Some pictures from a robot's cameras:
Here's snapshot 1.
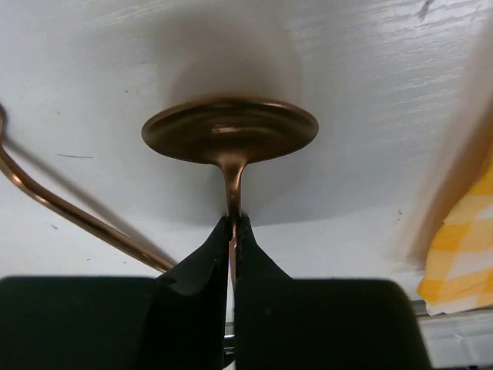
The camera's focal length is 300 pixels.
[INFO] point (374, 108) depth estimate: 95 millimetres
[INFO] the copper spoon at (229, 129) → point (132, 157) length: 40 millimetres
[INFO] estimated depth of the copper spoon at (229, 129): 90 millimetres
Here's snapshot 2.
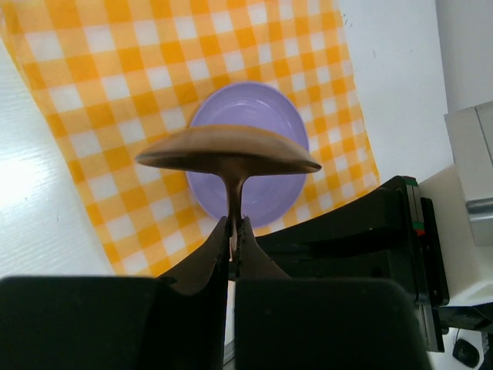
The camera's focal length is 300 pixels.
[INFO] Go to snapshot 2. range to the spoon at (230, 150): 114 millimetres
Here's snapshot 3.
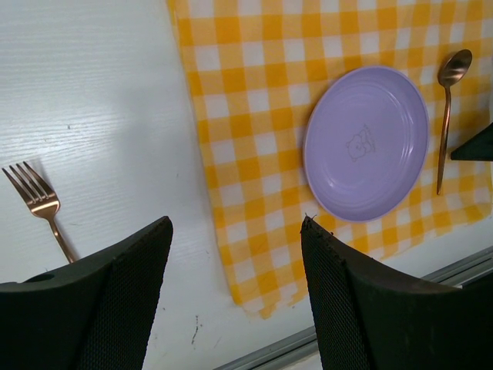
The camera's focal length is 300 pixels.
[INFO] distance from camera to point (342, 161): 398 millimetres
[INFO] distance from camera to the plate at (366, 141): 406 millimetres
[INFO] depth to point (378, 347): 65 millimetres
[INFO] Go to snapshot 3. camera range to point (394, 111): 408 millimetres
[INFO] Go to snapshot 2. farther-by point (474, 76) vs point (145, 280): 630 millimetres
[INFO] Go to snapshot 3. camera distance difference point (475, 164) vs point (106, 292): 398 millimetres
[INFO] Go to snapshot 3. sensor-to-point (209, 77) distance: 321 millimetres
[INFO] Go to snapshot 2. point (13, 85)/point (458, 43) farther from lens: Point (458, 43)
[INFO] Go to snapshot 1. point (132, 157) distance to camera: 107 millimetres
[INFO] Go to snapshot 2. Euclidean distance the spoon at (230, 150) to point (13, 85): 299 millimetres
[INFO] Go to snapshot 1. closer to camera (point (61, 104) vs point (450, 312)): Point (61, 104)
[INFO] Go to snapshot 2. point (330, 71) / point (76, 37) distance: 366 millimetres
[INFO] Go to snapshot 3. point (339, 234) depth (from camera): 424 millimetres
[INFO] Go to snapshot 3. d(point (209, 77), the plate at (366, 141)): 226 millimetres
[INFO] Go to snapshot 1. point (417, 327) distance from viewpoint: 32 millimetres
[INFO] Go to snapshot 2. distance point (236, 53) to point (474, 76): 583 millimetres
